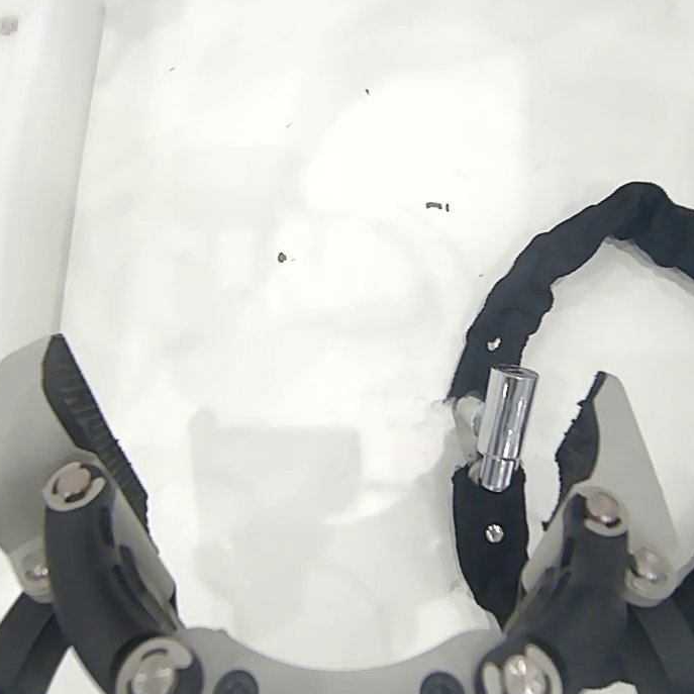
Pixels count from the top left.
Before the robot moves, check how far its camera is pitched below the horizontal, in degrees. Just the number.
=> 77
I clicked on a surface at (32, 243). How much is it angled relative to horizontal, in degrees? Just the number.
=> 82
